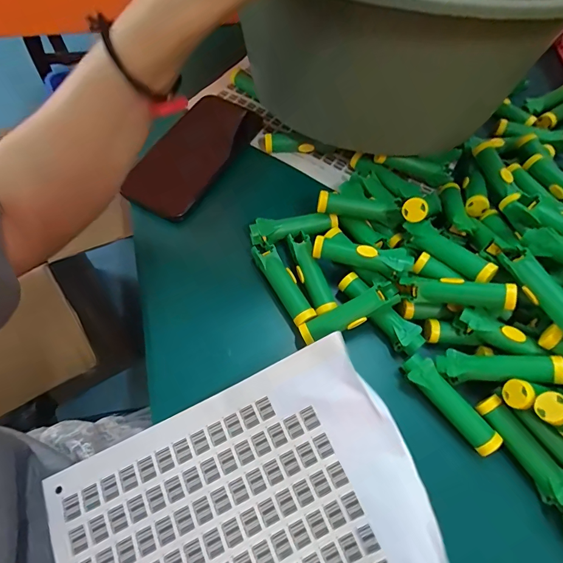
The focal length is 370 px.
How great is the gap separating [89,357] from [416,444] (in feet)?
1.657

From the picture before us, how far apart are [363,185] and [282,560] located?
0.313 m

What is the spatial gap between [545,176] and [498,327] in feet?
0.581

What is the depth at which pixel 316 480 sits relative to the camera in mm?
254

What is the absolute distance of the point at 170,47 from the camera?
206 millimetres

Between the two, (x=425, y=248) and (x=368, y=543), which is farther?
(x=425, y=248)

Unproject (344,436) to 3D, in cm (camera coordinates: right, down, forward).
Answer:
(4.3, 10.7, 25.7)

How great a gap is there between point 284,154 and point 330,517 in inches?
12.98

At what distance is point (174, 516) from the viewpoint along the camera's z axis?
0.248 m

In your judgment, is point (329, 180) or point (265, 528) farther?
point (329, 180)

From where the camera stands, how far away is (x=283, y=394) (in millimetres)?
270

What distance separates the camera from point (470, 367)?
0.276 meters

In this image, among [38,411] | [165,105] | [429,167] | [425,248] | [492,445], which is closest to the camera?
[165,105]

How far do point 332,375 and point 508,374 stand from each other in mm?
126

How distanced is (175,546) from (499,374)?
250 mm

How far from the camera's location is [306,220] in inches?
13.43

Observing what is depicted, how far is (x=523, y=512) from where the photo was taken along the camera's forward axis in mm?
260

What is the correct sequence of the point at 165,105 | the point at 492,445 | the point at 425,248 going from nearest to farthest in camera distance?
the point at 165,105 → the point at 492,445 → the point at 425,248

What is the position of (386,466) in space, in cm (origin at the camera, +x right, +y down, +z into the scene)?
(7.0, 12.2, 24.7)

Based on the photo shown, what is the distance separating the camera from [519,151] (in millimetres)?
387

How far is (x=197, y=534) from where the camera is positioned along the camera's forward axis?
243 millimetres

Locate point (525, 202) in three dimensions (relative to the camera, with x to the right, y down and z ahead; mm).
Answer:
(198, -64, 301)

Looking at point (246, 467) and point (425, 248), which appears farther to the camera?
point (425, 248)
